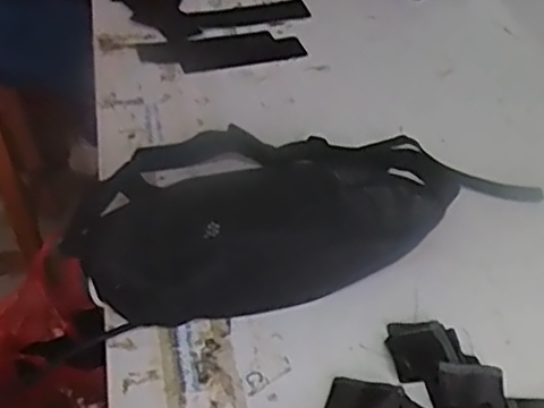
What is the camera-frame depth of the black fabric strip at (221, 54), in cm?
86.6
